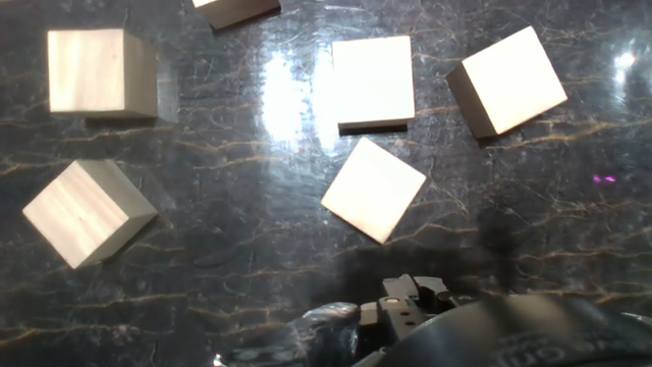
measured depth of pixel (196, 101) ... 0.407m
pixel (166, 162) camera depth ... 0.409m
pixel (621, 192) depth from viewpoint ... 0.403m
